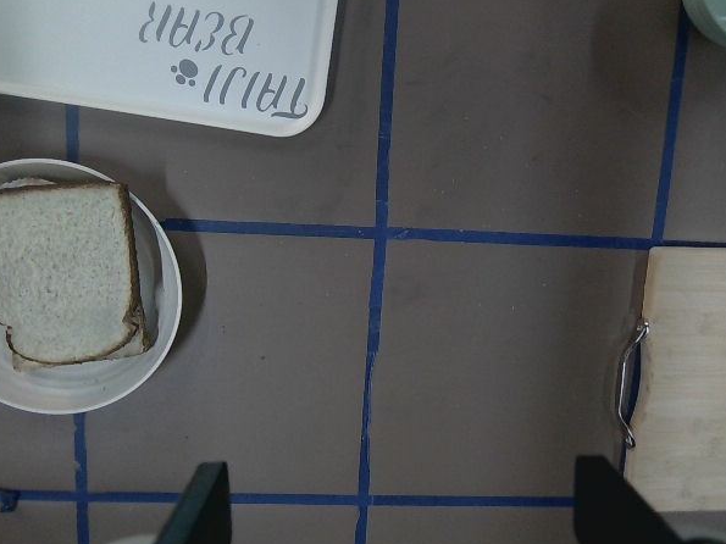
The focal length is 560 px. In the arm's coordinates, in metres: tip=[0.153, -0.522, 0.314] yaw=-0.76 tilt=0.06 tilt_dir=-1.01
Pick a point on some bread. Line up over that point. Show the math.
Bread: pixel (56, 254)
Where the gripper would land: (351, 297)
Error right in the image ≈ -0.222 m
Error up in the image ≈ 0.045 m
Image right, in the arm's axes = (cos(yaw), sin(yaw)) = (cos(-0.76), sin(-0.76)) = (0.725, -0.689)
Image up, in the arm's axes = (-sin(yaw), cos(yaw)) = (0.689, 0.725)
Move = error right × image right + error up × image up = -0.222 × (0.725, -0.689) + 0.045 × (0.689, 0.725) = (-0.130, 0.186) m
Target = tip + move = (0.153, -0.522) + (-0.130, 0.186) = (0.023, -0.336) m
Distance to move = √((-0.130)² + 0.186²) = 0.227 m
Lined up already (within 0.02 m)? 0.227 ≥ 0.02, so no
